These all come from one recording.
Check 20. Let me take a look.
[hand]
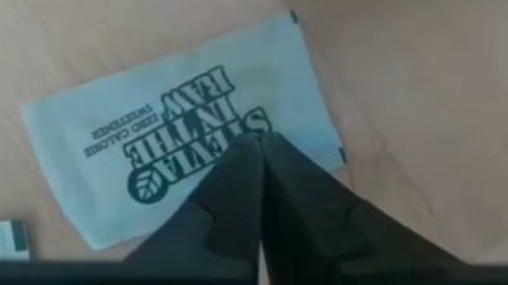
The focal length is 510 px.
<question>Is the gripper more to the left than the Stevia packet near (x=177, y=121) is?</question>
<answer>No.</answer>
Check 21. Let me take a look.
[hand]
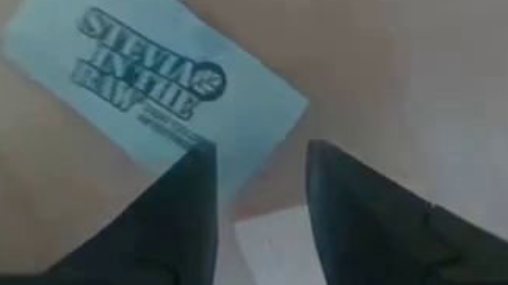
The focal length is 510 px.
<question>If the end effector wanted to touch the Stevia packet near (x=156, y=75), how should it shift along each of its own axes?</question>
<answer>Left 0.022m, up 0.018m and forward 0.009m.</answer>
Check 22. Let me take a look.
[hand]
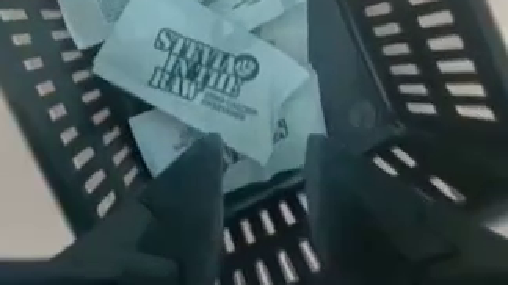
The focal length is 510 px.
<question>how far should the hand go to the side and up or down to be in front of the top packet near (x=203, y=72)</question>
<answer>Left 0.012m and up 0.002m.</answer>
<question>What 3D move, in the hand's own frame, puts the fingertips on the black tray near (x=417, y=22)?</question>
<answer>Right 0.048m, up 0.021m and forward 0.044m.</answer>
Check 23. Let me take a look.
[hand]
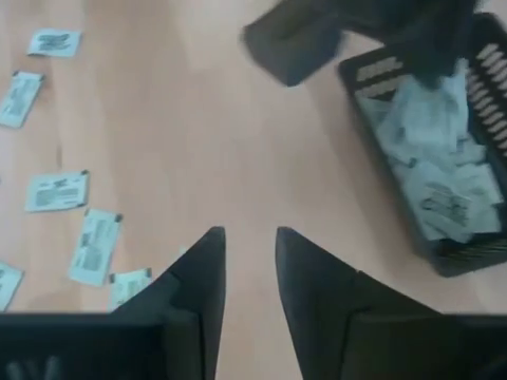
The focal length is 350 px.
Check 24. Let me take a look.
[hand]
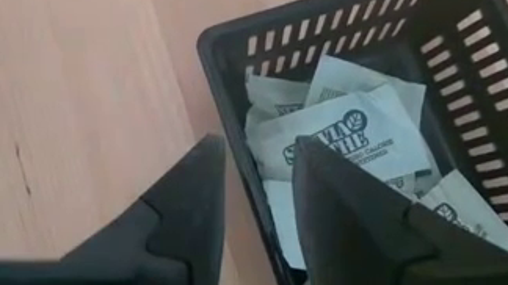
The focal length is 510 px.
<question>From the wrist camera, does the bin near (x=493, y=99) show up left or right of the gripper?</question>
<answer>Right.</answer>
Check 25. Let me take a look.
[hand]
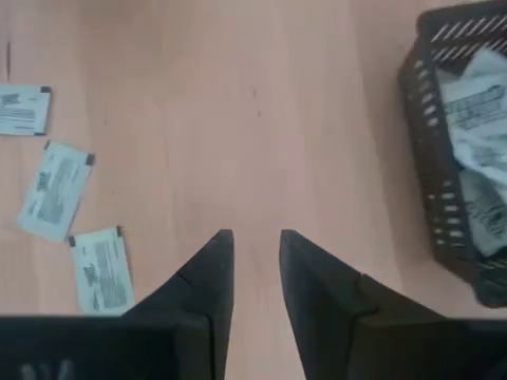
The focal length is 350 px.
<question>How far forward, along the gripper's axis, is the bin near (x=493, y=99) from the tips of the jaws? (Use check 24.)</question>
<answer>0.086m.</answer>
